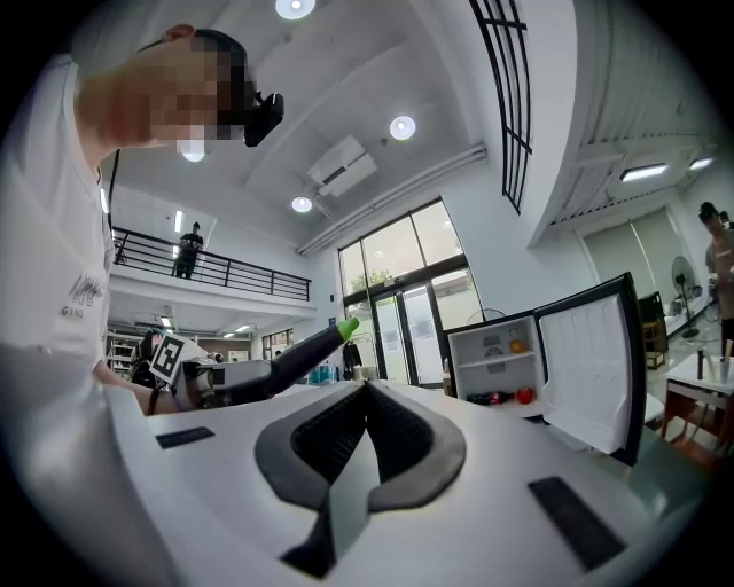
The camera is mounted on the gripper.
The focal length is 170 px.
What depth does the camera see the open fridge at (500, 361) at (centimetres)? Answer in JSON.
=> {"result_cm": 63}
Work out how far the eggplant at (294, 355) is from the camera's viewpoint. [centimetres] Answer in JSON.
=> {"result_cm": 19}
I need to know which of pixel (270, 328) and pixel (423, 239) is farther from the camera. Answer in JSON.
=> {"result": "pixel (270, 328)"}
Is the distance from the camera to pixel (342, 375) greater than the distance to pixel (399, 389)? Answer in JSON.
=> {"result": true}
